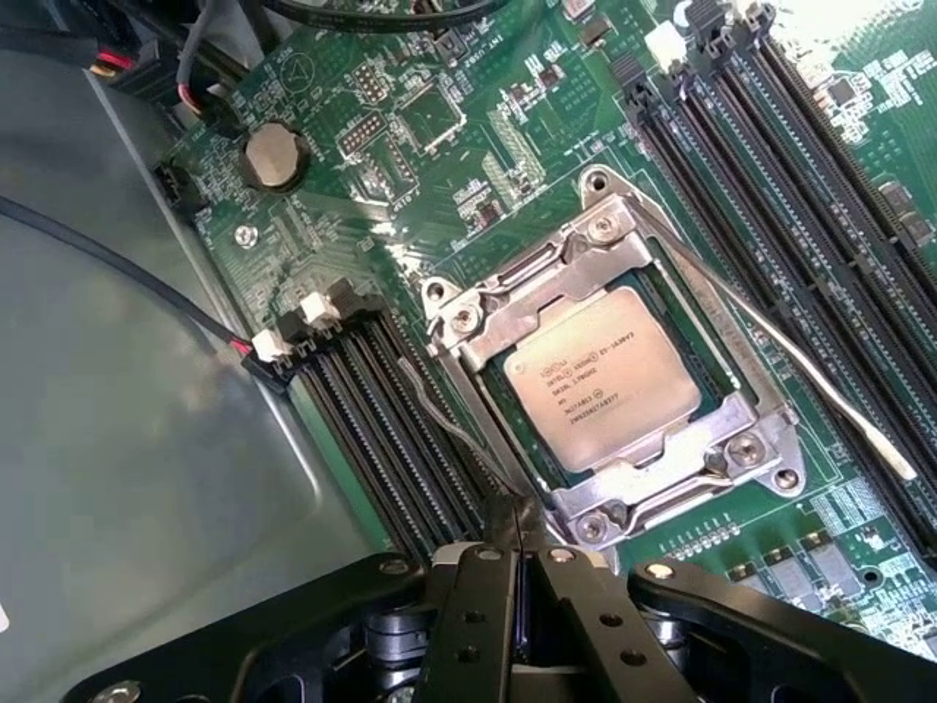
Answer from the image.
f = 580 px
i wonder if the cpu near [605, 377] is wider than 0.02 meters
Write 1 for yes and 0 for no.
1
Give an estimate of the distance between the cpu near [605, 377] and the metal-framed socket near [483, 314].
Approximately 3.8 centimeters
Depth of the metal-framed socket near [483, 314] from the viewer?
Approximately 16.6 centimeters
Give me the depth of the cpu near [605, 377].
Approximately 15.5 centimeters
